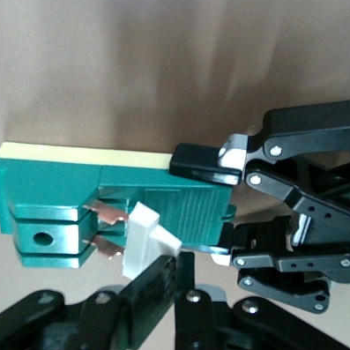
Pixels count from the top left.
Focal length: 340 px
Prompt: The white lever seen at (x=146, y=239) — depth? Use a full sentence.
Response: The distance from the camera to the white lever seen at (x=146, y=239) is 15.1 centimetres.

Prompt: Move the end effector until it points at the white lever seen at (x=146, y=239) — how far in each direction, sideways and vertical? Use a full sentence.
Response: In the wrist camera view, aligning the jaws with the white lever seen at (x=146, y=239) takes a move of 1.0 centimetres to the left and 2.2 centimetres up.

